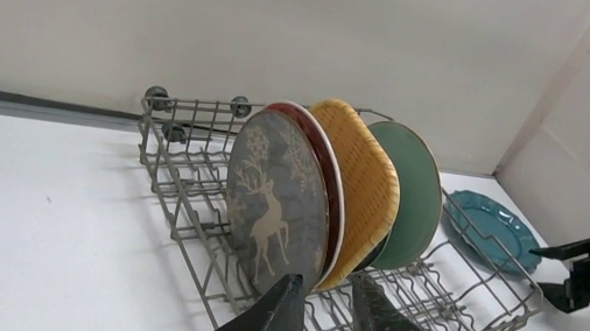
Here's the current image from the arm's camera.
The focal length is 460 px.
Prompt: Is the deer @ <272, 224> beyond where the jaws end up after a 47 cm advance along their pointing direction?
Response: no

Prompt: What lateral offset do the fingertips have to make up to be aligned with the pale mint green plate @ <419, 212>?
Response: right by 9.8 cm

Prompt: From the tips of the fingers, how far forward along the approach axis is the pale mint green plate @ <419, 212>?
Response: 28.5 cm

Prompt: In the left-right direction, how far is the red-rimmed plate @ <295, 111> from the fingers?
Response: left by 4.2 cm

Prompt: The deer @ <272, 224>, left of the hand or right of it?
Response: left

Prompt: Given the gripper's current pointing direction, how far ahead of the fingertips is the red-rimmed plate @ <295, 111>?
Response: 30.1 cm

